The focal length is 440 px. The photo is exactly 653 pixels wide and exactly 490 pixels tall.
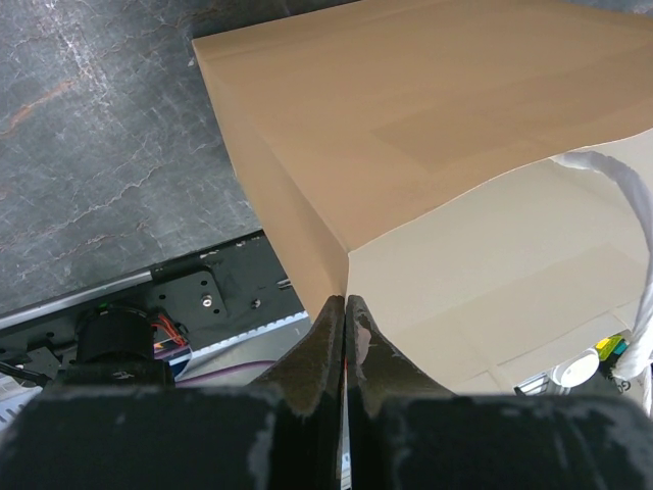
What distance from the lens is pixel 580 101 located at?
158mm

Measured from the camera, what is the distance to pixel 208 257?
16.96 inches

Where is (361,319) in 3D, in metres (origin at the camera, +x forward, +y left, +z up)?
(0.116, -0.009, -0.019)

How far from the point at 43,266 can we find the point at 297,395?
0.389 m

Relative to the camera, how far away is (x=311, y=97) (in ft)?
0.645

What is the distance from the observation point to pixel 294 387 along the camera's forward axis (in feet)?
0.247

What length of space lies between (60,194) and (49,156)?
31 millimetres

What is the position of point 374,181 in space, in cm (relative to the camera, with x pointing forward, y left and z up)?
(13.6, -1.5, 2.0)

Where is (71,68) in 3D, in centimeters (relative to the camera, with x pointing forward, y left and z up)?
(30.9, 17.4, 12.0)

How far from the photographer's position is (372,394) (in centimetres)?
6.9

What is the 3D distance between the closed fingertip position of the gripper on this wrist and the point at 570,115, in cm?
10.3

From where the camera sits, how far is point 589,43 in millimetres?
204

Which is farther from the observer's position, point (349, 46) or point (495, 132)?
point (349, 46)

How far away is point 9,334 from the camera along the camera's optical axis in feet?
1.307

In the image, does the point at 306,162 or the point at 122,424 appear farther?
the point at 306,162

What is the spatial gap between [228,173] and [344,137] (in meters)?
0.246

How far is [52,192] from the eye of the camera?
1.150 ft

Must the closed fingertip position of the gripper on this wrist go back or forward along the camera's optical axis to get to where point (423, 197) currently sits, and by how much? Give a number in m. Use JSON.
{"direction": "back", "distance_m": 0.023}

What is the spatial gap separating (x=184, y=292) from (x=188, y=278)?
0.018 meters

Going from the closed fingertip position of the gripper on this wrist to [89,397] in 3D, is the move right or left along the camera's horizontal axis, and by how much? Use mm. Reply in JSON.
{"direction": "left", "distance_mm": 25}

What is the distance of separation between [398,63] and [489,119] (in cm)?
7.7

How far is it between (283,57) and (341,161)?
5.05 inches

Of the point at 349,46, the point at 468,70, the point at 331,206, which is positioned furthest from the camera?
the point at 349,46

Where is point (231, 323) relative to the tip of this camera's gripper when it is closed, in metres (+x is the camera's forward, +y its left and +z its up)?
(0.330, 0.108, -0.065)

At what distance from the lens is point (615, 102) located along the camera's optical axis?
153 mm

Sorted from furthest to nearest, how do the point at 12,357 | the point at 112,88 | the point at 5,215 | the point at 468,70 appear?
the point at 12,357 > the point at 5,215 > the point at 112,88 > the point at 468,70
